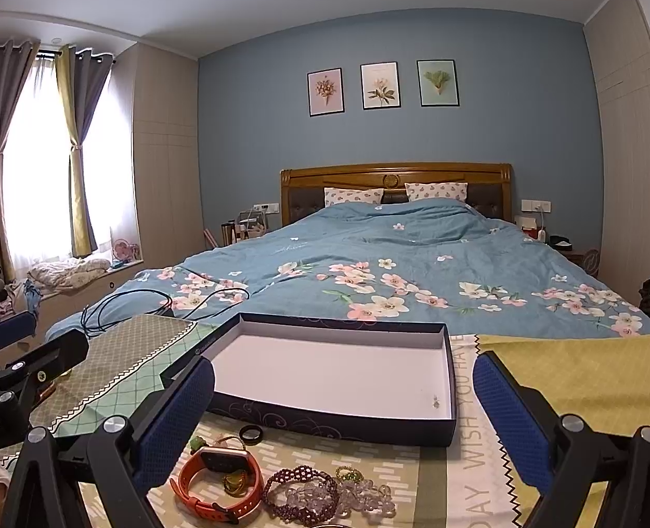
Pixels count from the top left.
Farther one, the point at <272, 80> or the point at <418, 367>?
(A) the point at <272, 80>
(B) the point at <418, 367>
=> (A) the point at <272, 80>
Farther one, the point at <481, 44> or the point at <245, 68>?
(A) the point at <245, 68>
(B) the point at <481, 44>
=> (A) the point at <245, 68>
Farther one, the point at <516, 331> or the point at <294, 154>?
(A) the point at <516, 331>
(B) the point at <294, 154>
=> (B) the point at <294, 154>
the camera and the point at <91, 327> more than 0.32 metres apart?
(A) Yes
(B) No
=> (A) Yes
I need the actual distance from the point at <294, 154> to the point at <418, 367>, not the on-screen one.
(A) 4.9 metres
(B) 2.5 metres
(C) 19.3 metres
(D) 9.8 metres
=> (B) 2.5 metres
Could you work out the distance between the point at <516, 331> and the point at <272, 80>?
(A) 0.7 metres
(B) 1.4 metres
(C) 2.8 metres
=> (C) 2.8 metres
